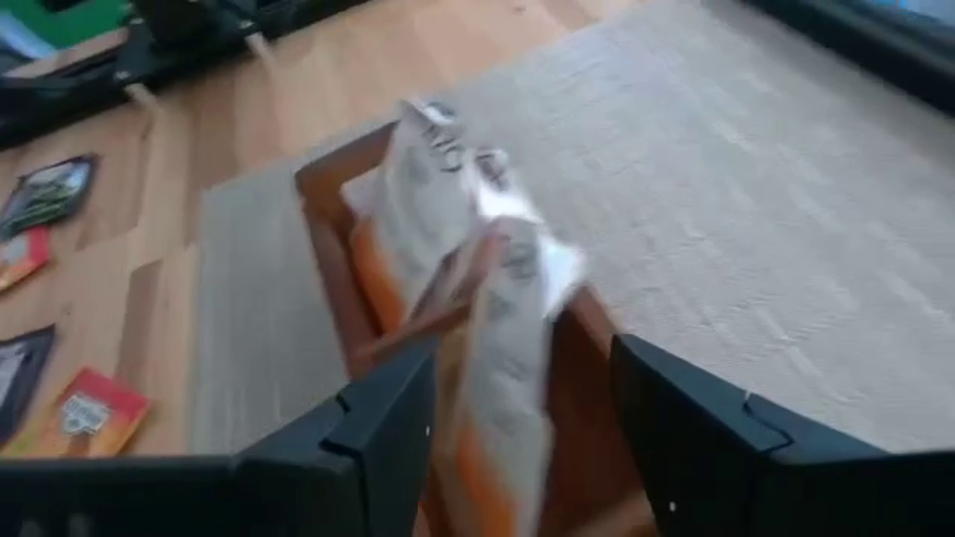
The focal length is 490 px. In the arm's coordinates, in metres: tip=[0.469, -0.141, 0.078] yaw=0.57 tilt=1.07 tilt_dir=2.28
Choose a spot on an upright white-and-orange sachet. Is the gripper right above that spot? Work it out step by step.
Upright white-and-orange sachet: pixel (500, 336)
Where the gripper would land: (571, 452)
Error right in the image ≈ -0.011 m
Error up in the image ≈ 0.014 m
Image right, in the arm's axes = (cos(yaw), sin(yaw)) = (cos(0.57), sin(0.57)) = (0.842, 0.540)
Image up, in the arm's axes = (-sin(yaw), cos(yaw)) = (-0.540, 0.842)
Move = error right × image right + error up × image up = -0.011 × (0.842, 0.540) + 0.014 × (-0.540, 0.842) = (-0.017, 0.006) m
Goal = tip + move = (0.469, -0.141) + (-0.017, 0.006) = (0.452, -0.135) m
Length of the move = √((-0.017)² + 0.006²) = 0.018 m
Lined up (within 0.02 m)? 0.018 < 0.02, so yes
